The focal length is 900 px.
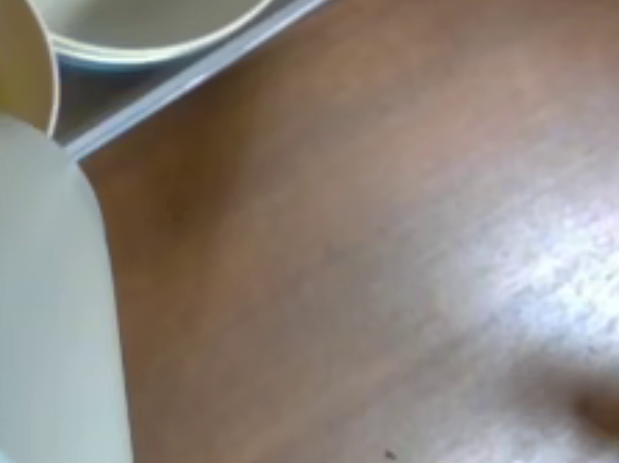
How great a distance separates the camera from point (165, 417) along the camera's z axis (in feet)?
1.438

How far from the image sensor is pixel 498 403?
1.675ft

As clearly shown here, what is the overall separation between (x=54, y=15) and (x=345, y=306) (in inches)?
8.15

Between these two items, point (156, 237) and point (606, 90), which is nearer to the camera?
point (156, 237)

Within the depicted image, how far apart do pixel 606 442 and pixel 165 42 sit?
1.130 ft

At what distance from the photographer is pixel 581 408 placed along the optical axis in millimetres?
530

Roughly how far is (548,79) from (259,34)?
0.741ft

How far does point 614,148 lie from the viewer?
21.43 inches

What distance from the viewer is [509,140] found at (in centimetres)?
51.8

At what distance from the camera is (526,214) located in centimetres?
52.1

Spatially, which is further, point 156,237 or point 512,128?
point 512,128

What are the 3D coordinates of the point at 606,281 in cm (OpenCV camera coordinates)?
(16.2, 2.8, 53.9)

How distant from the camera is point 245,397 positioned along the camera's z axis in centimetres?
45.5

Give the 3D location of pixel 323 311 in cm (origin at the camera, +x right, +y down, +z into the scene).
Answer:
(0.5, 4.2, 47.3)

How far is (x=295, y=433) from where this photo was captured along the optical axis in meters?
0.465

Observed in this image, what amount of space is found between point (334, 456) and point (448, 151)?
0.566ft

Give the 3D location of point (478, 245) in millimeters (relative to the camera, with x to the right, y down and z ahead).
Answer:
(88, 8, 509)

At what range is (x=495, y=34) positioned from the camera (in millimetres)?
517

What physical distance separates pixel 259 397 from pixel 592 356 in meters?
0.196

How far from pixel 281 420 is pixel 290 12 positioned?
0.680 feet
